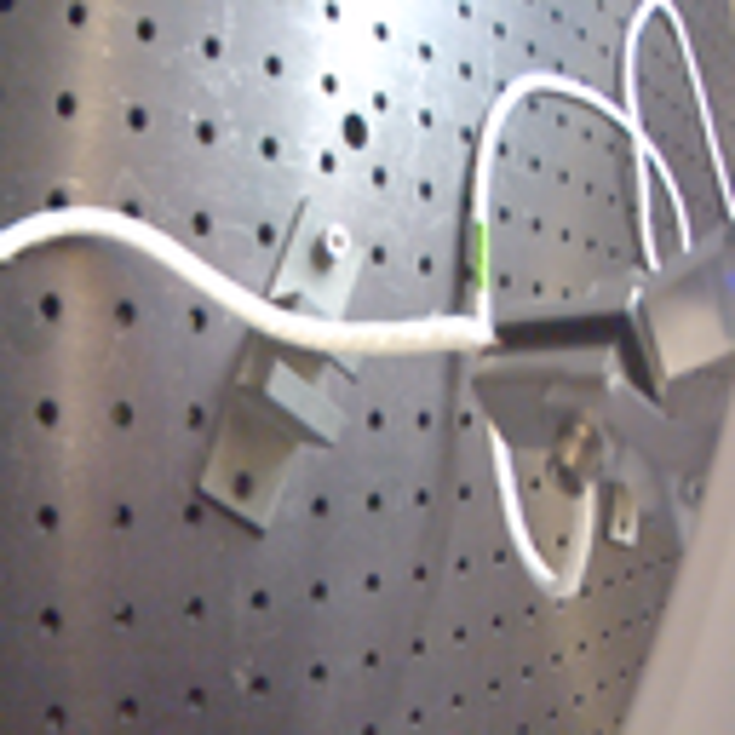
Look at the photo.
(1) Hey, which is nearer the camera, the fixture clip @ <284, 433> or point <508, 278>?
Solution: fixture clip @ <284, 433>
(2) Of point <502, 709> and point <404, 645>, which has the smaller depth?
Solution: point <404, 645>
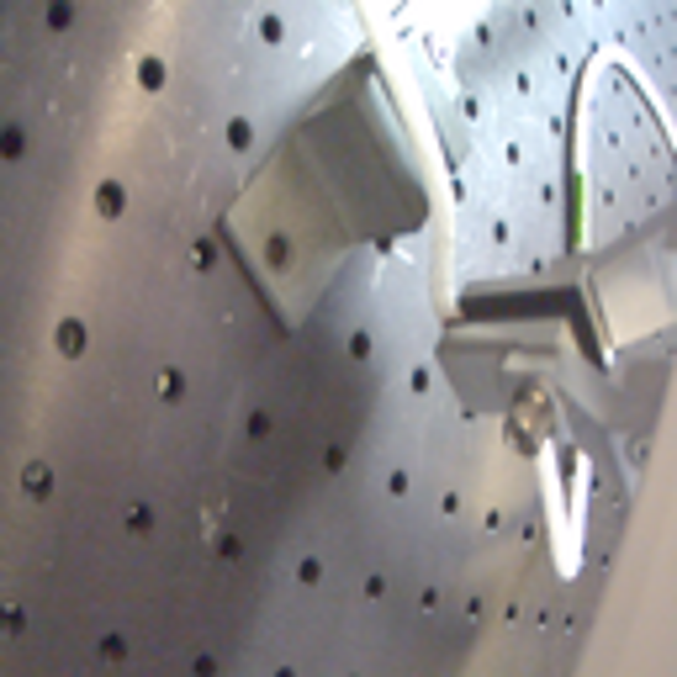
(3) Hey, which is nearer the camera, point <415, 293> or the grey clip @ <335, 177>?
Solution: grey clip @ <335, 177>
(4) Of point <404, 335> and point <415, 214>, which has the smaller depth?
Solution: point <415, 214>
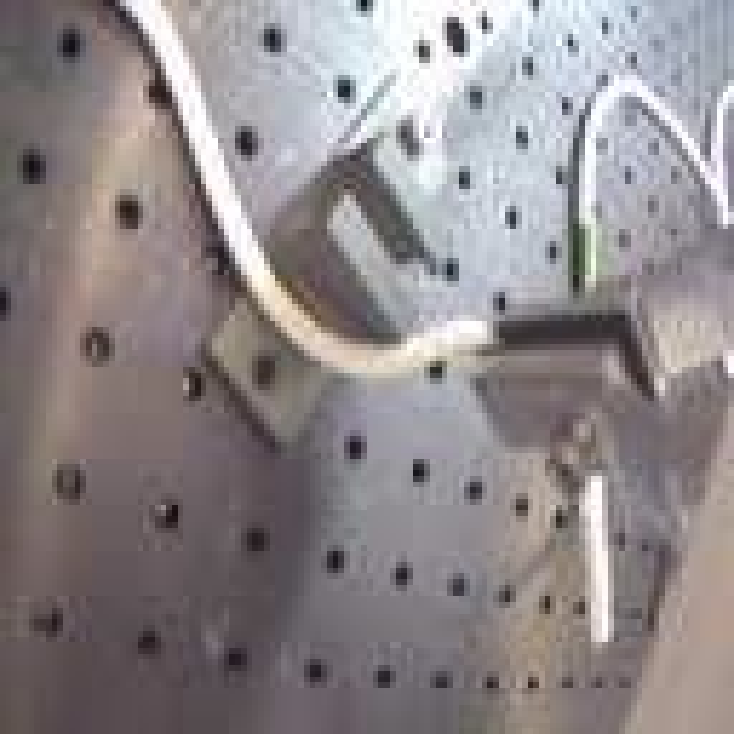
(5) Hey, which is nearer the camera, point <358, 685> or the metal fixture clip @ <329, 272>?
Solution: metal fixture clip @ <329, 272>
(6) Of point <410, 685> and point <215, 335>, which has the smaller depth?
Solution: point <215, 335>
